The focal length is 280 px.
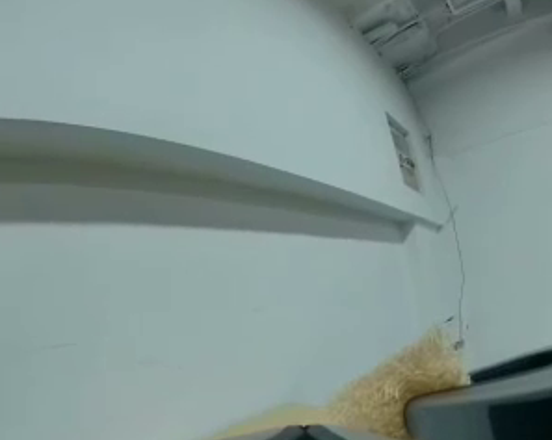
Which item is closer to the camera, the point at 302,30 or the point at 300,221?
the point at 300,221

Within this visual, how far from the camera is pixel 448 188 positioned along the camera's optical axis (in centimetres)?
229.2

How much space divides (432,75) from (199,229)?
9.336 ft

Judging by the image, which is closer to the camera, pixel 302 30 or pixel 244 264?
pixel 244 264

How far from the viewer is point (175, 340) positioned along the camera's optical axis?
648 millimetres

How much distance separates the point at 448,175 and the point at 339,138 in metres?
1.64

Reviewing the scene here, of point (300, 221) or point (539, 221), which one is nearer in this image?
point (300, 221)

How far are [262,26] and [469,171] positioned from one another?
2.05 meters

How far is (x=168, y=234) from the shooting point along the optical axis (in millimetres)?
734

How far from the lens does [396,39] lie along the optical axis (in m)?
2.21

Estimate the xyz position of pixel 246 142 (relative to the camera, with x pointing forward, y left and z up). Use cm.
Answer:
(82.1, 8.6, 22.7)

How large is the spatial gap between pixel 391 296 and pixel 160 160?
1.37 meters

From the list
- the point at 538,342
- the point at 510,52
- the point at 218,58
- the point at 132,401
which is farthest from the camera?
the point at 510,52

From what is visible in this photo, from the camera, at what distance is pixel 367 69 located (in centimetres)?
189.9

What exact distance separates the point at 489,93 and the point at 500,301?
181.9 cm

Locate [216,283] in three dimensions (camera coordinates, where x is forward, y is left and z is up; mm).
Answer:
(785, 173, -178)

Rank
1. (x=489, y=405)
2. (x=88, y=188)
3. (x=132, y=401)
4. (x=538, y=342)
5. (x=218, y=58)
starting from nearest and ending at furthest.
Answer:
(x=489, y=405), (x=132, y=401), (x=88, y=188), (x=218, y=58), (x=538, y=342)

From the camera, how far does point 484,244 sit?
201.0 centimetres

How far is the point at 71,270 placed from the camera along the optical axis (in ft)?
1.79

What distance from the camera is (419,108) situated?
2.58m

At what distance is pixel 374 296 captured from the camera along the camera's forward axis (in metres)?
1.36

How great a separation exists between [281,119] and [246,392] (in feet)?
2.95

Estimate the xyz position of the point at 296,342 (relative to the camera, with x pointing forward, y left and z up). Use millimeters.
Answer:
(914, -70, -427)
